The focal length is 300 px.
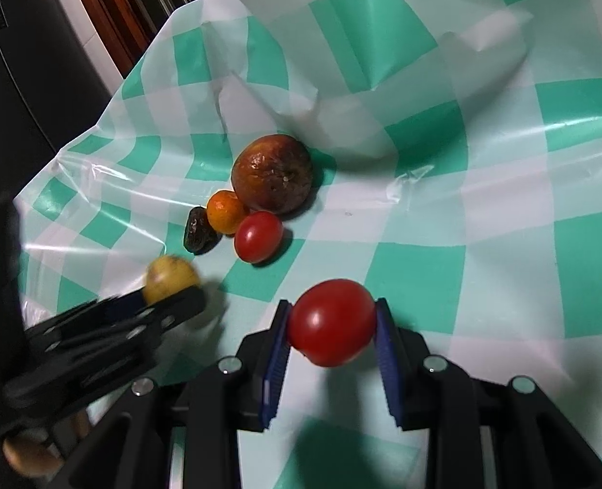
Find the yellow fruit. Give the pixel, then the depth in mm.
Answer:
(171, 278), 185 mm

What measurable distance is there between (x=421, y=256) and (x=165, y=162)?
30.1 centimetres

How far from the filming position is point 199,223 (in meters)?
0.26

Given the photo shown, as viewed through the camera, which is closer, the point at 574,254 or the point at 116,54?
the point at 574,254

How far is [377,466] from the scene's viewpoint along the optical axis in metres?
0.10

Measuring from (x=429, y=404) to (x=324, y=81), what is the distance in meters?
0.16

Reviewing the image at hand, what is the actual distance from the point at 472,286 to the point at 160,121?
348mm

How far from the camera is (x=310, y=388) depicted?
0.14m

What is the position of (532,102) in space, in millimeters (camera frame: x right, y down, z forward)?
(143, -90, 129)

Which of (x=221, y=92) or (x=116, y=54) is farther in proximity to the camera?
(x=116, y=54)

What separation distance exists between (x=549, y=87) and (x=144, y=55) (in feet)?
1.28

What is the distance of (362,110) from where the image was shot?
6.56 inches

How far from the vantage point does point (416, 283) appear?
0.15 meters

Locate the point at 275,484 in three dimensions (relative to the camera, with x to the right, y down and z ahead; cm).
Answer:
(-1.6, 11.1, 10.5)

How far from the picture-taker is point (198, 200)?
0.960 ft

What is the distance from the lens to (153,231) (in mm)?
299

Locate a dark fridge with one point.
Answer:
(21, 53)

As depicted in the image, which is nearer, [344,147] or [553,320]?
[553,320]

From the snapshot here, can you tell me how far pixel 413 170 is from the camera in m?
0.20
